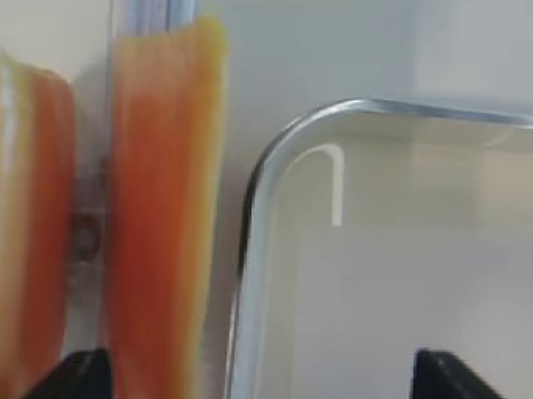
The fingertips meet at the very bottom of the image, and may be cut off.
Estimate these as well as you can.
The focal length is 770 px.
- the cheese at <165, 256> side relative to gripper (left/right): Left.
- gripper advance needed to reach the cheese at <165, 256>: 0.9 cm.
